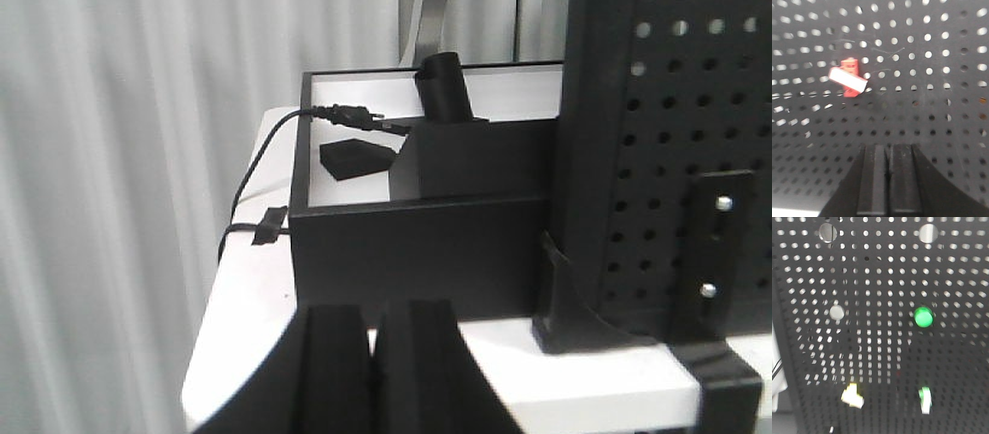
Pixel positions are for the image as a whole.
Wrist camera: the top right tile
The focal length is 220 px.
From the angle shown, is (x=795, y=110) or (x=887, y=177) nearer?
(x=887, y=177)

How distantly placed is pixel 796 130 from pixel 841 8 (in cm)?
14.7

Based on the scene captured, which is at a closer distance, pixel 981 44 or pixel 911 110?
pixel 981 44

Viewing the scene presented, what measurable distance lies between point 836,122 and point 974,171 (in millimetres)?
156

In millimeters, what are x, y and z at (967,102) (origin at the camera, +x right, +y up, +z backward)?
(86, 6, -220)

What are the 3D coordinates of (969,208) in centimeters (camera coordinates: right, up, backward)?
(2.5, -2.8, -6.3)

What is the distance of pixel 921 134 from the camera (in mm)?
236

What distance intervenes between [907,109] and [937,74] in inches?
1.81

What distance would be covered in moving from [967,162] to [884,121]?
0.312 feet

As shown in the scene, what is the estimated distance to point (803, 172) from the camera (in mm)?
287

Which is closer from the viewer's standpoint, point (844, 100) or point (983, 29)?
point (983, 29)

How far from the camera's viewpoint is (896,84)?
226 millimetres

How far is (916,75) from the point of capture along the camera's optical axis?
0.723 ft

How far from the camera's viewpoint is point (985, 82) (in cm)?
21.0

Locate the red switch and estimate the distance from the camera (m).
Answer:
(848, 78), 0.219 m

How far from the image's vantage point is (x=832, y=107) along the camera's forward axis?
0.822 feet

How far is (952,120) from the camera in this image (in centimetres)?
22.5

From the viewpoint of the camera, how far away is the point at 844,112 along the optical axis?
0.249 meters
